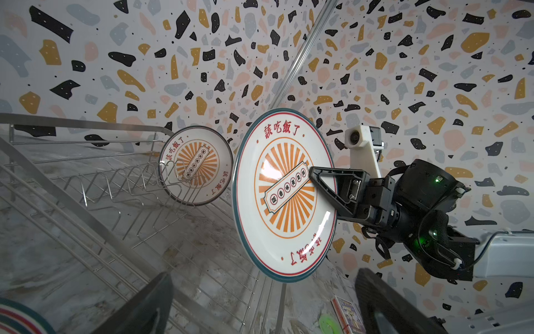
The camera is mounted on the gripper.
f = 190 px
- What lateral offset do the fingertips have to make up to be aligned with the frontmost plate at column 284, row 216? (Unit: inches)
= 1.0 right
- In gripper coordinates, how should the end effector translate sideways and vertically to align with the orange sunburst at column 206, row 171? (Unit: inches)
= 5.2 left / 4.1 down
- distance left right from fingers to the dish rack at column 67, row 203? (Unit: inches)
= 7.6 left
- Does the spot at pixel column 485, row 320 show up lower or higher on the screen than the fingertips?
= lower
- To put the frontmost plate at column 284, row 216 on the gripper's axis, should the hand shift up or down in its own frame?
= down
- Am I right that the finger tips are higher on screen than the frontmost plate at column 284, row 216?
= no
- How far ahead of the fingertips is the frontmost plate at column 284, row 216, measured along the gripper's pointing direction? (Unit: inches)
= 4.4
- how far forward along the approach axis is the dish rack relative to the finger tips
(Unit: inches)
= 3.8
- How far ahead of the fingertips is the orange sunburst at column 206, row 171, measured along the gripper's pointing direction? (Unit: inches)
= 13.8
